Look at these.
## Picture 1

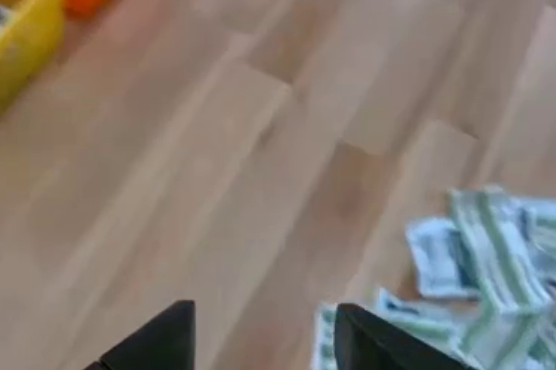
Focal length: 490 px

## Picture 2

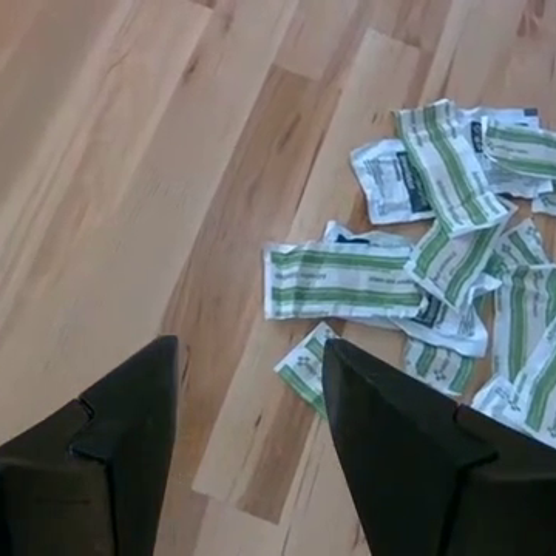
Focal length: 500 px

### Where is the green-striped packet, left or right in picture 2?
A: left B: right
B

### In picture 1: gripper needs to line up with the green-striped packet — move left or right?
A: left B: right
B

